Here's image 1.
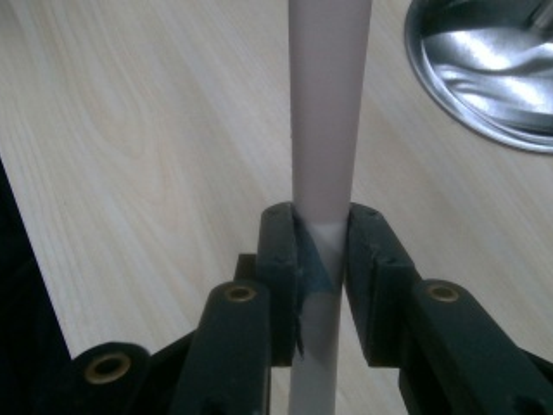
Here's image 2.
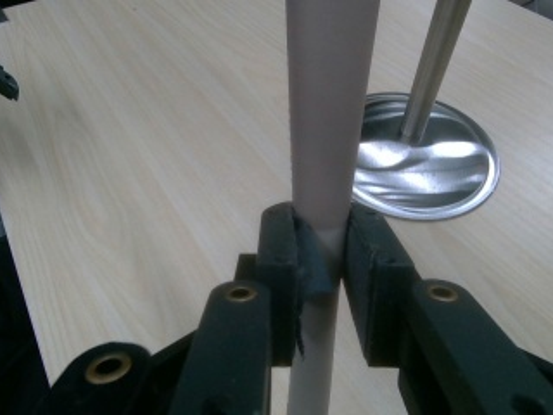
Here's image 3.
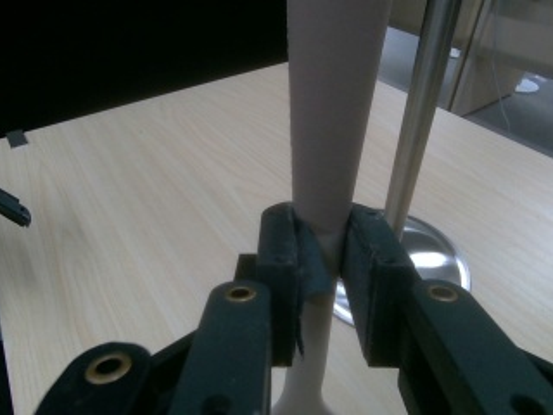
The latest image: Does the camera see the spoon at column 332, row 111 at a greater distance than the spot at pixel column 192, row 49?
no
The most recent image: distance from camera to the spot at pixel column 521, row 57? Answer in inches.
61.1 inches
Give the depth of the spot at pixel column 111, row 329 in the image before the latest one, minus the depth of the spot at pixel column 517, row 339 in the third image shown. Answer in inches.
-2.1 inches
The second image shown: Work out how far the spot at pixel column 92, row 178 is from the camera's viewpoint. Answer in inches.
11.8 inches
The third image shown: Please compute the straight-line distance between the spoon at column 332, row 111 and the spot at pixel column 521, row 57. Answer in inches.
74.8 inches
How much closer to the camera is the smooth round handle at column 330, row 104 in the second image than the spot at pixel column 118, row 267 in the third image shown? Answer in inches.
10.7 inches
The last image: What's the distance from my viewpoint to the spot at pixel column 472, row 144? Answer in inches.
19.4 inches
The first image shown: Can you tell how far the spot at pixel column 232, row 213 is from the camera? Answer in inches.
7.2 inches
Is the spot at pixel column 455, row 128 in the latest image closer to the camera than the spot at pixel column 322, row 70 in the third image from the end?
no
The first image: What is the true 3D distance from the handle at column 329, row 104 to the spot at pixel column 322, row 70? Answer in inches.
0.3 inches
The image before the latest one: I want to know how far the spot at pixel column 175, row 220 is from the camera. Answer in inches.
10.8 inches
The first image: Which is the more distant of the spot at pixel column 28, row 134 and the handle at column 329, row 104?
the spot at pixel column 28, row 134
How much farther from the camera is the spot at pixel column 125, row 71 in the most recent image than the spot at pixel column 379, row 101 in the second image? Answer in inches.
20.6 inches
